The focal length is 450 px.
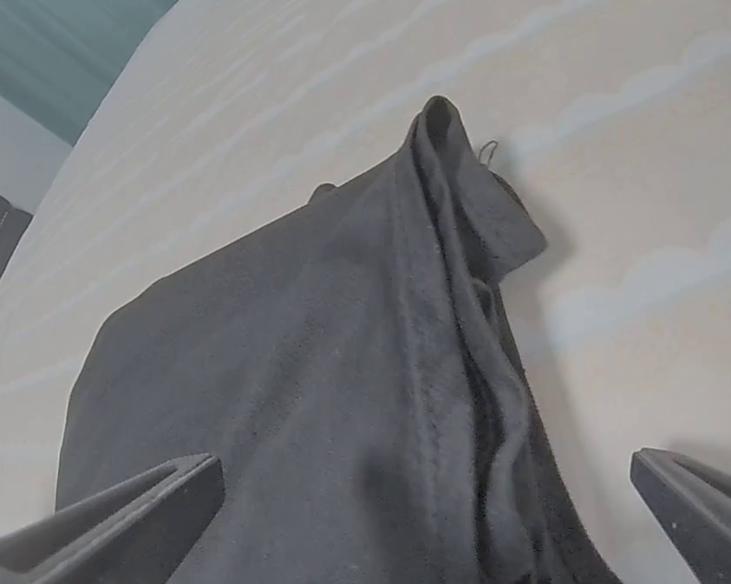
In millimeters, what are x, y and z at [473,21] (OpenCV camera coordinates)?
(59, -153, 222)

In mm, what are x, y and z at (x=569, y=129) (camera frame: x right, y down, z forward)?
(79, -62, 155)

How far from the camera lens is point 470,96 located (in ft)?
0.647

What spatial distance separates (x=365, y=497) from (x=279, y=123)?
0.857 ft

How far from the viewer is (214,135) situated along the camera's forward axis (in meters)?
0.372

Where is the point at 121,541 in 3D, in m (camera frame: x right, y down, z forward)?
(-0.041, 0.041, 0.066)

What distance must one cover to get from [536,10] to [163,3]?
1.887m

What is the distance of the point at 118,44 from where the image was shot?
1688 millimetres

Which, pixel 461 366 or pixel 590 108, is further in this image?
pixel 590 108

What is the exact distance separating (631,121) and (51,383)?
0.483 meters

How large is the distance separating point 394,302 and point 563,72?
5.05 inches

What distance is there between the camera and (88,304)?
1.286ft

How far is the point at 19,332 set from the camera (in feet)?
1.777

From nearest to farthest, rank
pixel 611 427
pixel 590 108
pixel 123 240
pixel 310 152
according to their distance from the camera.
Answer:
pixel 611 427
pixel 590 108
pixel 310 152
pixel 123 240

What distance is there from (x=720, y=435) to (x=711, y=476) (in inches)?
1.33

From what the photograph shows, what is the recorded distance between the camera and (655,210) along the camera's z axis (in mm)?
123

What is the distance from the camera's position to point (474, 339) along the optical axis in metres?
0.118

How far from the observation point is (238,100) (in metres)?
0.380

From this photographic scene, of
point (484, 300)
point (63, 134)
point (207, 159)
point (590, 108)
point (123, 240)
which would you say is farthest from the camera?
point (63, 134)

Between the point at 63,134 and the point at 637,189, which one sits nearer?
the point at 637,189

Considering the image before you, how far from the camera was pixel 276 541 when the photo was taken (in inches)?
5.25

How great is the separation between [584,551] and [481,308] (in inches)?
2.90

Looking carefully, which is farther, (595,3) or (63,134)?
(63,134)
